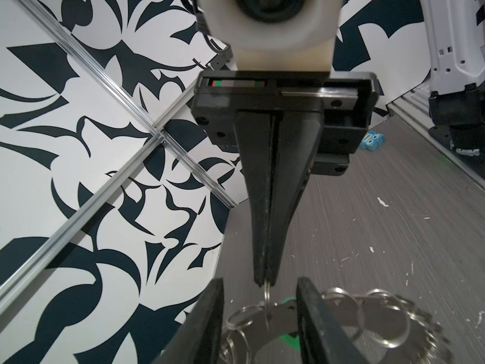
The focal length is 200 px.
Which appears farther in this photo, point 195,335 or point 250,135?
point 250,135

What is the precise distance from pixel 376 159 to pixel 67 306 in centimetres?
78.9

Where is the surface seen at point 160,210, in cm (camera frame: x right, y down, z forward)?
(-27.0, 8.9, 71.4)

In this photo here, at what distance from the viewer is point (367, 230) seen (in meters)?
0.429

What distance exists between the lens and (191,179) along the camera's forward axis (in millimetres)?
883

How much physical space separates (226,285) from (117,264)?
0.982 ft

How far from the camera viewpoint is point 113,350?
0.480 metres

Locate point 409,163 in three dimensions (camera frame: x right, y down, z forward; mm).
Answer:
(403, -43, 457)

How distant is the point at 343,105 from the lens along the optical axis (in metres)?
0.107

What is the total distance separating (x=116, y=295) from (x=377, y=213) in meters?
0.639

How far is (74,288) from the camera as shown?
18.72 inches

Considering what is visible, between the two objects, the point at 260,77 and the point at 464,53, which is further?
the point at 464,53

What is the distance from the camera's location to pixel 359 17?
1.725ft

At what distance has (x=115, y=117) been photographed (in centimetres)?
72.4

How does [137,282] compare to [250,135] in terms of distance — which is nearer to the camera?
[250,135]

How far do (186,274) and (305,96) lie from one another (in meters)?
0.694

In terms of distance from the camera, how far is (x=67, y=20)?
663 mm
